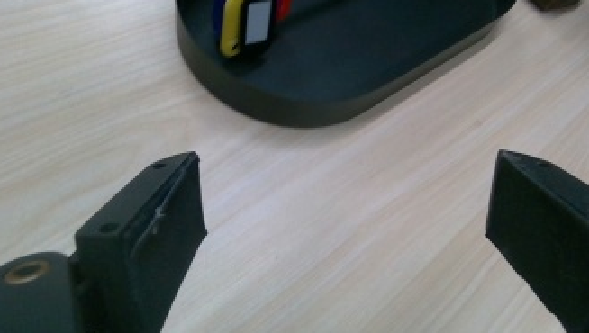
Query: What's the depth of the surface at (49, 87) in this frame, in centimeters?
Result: Approx. 21.4 centimeters
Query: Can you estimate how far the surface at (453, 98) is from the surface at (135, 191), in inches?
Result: Approx. 9.8 inches
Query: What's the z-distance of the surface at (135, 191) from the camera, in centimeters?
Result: Approx. 8.0 centimeters
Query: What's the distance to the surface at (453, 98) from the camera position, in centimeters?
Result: Approx. 27.5 centimeters
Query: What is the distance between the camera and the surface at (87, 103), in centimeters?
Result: Approx. 21.4 centimeters
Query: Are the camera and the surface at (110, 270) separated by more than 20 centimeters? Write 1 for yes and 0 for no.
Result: 0
